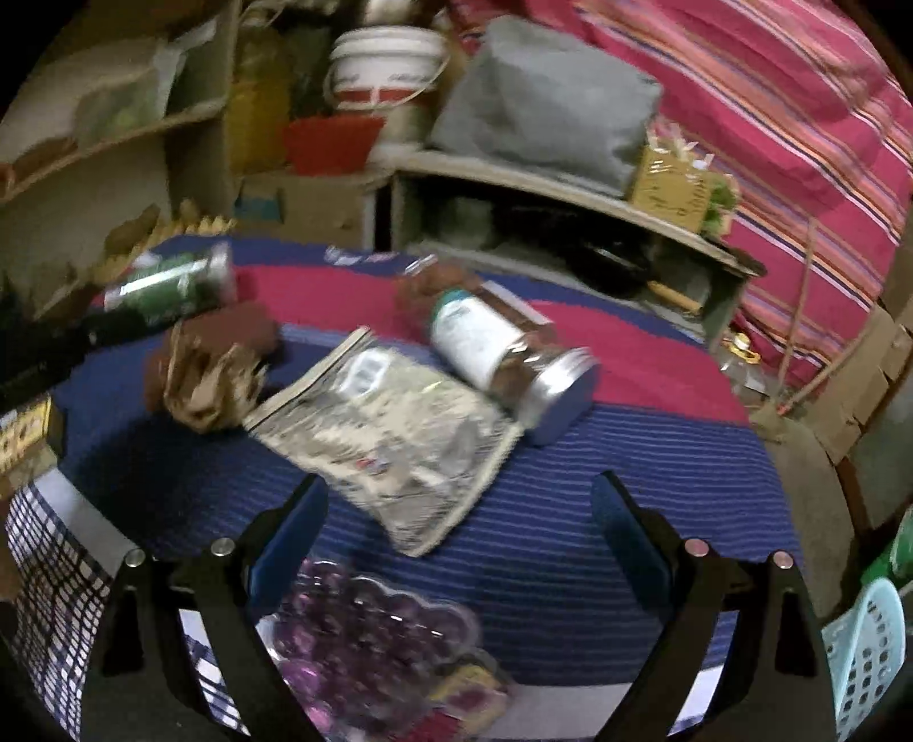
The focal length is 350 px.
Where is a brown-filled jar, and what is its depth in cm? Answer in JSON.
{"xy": [499, 343], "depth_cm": 18.0}
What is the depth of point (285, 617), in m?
0.100
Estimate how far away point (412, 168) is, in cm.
58.7
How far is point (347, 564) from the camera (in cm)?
12.9
